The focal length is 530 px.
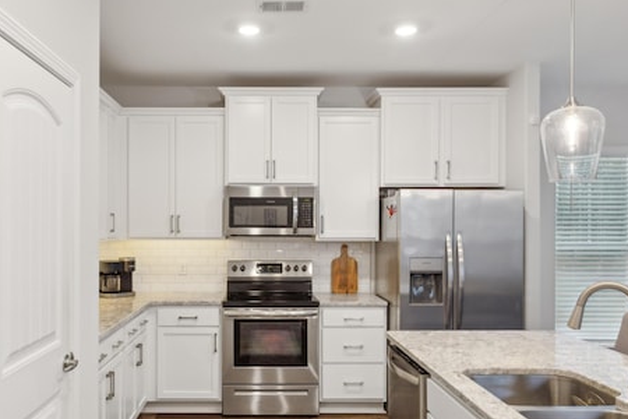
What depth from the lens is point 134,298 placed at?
416 cm

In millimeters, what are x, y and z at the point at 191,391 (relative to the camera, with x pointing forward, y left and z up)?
(3970, 944, -1408)

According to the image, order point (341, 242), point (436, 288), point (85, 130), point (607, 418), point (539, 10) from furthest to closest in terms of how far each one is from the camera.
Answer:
point (341, 242), point (436, 288), point (539, 10), point (85, 130), point (607, 418)

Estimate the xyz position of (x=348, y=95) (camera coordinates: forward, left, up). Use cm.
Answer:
(480, -29, 100)

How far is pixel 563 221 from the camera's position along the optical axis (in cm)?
496

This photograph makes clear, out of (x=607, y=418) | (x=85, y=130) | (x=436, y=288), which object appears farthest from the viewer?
(x=436, y=288)

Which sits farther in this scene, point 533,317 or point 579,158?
point 533,317

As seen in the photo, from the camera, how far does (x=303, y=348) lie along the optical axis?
4062 millimetres

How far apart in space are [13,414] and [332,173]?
323 centimetres

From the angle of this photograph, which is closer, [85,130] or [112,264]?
[85,130]

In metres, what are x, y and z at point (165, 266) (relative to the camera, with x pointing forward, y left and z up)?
(4.59, 1.32, -0.50)

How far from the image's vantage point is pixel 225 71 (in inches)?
168

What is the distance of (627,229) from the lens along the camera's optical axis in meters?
5.01

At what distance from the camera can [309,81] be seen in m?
4.59

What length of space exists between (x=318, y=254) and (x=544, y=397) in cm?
276

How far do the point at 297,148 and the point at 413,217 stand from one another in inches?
42.3

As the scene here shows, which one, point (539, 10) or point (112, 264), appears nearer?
point (539, 10)

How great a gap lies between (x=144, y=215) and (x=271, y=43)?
172 centimetres

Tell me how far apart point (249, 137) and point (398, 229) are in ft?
4.53

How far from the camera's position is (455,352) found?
2.35 meters

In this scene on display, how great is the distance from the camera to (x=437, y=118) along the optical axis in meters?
4.41

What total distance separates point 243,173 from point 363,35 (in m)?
1.40

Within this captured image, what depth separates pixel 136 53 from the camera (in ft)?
12.4
